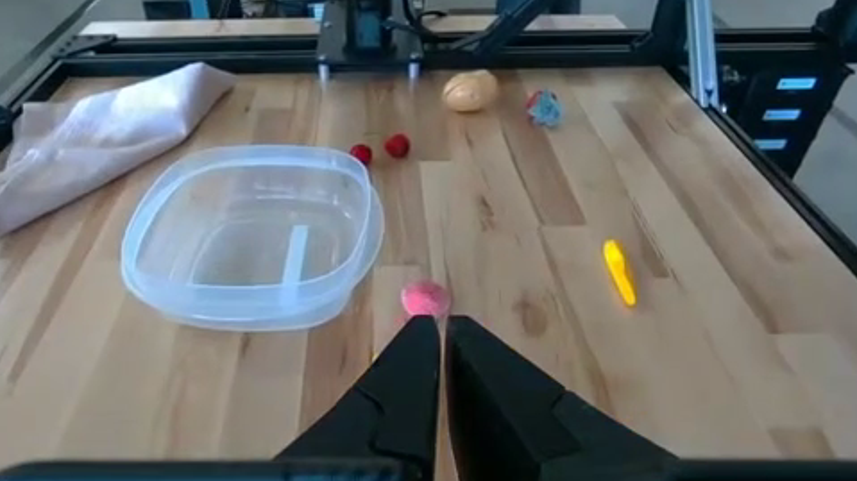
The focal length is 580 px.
**Question:** Give me the side offset to the container near (253,238), measured from the fingertips. In cm, please. Just the number. Positive means right.
**Answer:** -12.7

**Question:** How far am I from the pink ball, measured at the fingertips? In cm, please. Just the number.
**Answer:** 28.7

**Question:** Estimate depth: the container near (253,238). In cm, please. Just the number.
**Answer:** 46.3

